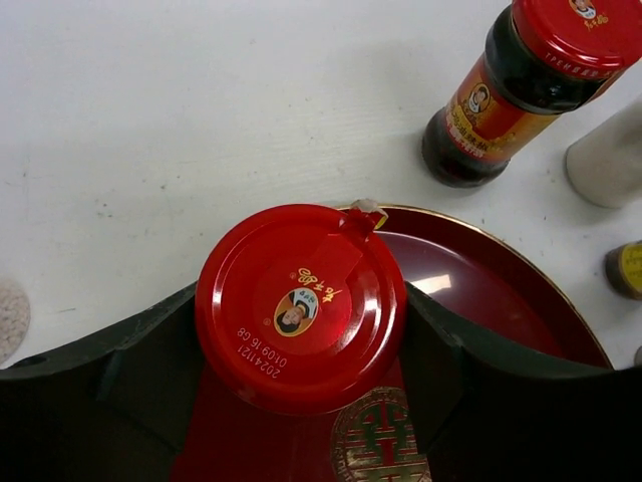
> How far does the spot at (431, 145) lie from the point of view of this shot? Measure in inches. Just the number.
11.3
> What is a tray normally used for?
A tray is normally used for carrying or serving items such as food and drinks.
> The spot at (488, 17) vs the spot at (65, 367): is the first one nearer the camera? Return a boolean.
False
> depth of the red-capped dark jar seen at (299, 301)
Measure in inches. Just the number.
4.7
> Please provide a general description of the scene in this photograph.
A gripper with dark jaws holds a jar with a shiny red lid above a dark red tray with a gold rim. The tray rests on a white surface. Another red-lidded jar and a few other items, some only partly in view, are placed around it.
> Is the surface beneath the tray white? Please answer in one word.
Yes
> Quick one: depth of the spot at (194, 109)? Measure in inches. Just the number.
11.5
